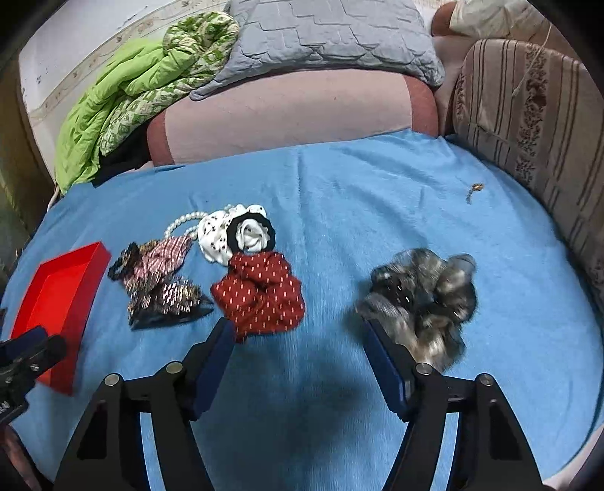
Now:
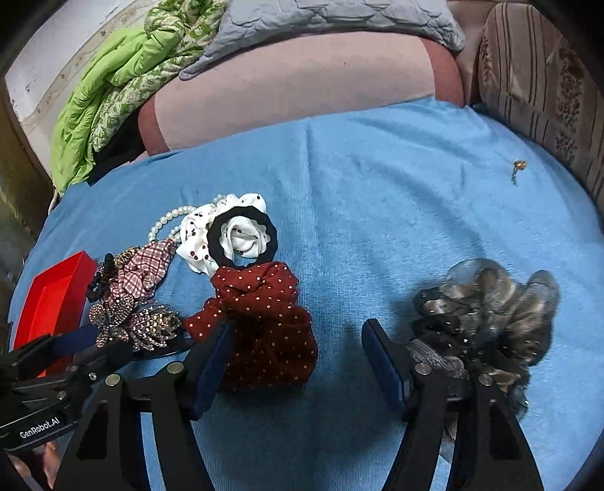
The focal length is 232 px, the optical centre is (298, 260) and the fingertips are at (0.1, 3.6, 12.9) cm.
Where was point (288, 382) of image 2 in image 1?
[284, 326]
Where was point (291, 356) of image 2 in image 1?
[287, 309]
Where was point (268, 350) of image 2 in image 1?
[272, 302]
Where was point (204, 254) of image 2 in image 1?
[222, 245]
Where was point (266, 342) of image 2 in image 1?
[270, 298]
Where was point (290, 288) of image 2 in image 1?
[285, 269]
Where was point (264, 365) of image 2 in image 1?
[269, 313]
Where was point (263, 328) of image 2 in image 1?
[268, 290]
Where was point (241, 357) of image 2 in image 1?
[252, 311]
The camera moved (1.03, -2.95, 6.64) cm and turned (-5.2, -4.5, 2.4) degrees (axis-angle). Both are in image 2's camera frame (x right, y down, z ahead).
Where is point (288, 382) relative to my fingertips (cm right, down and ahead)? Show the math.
Same point in image 1: (284, 326)
Lens distortion: too large to triangulate
Depth by eye ≈ 11.2 cm
Right of the camera ≈ -0.5 cm
Down from the camera ≈ 6.5 cm
Offset = (right, down, depth) - fingertips = (-0.5, 6.5, 11.2) - (0.1, 3.6, 12.9) = (-0.6, 2.9, -1.7) cm
Between the fingers? no
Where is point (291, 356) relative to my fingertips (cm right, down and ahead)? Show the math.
Same point in image 1: (287, 309)
Lens distortion: small
Corrected for the turn = (287, 309) rotated by (5.2, 4.5, -2.4) degrees = (307, 287)
Parallax in y = 287 - 356 = -69 px
Pixels from centre = 287 - 260 = 27 px
Depth = (focal length · move down - pixels from centre · move ahead) / parallax = (232 · (-2.95) - 27 · 6.64) / (-69) = (-684.4 - 179.28) / (-69) = -863.68 / (-69) = 12.5 cm
Right of the camera ≈ -0.4 cm
Down from the camera ≈ 5.5 cm
Offset = (right, down, depth) - fingertips = (-0.4, 5.5, 12.5) - (0.1, 3.6, 12.9) = (-0.5, 1.9, -0.4) cm
Between the fingers? maybe
